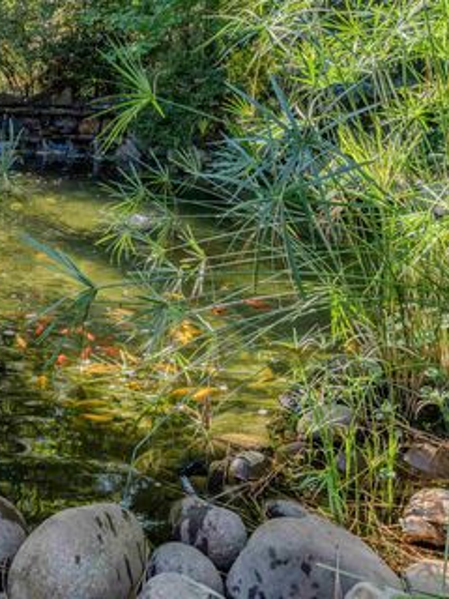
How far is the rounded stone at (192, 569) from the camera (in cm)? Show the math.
Edges: (150, 561), (223, 579)
Physical size: about 18.7 cm
Size in pixels = sqrt((223 - 150)^2 + (579 - 561)^2) = 75 px
Focal length: about 750 px
Distance from the camera = focal length * physical size / size in pixels = 750 * 18.7 / 75 = 187.0 cm
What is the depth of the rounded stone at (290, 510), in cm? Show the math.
Edges: (264, 513), (309, 511)
Physical size: about 13.3 cm
Size in pixels = sqrt((309 - 264)^2 + (513 - 511)^2) = 45 px
Distance from the camera = focal length * physical size / size in pixels = 750 * 13.3 / 45 = 221.7 cm
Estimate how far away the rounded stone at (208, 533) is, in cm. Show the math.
Edges: (173, 504), (241, 550)
Physical size: about 22.0 cm
Size in pixels = sqrt((241 - 173)^2 + (550 - 504)^2) = 82 px
Distance from the camera = focal length * physical size / size in pixels = 750 * 22.0 / 82 = 201.2 cm
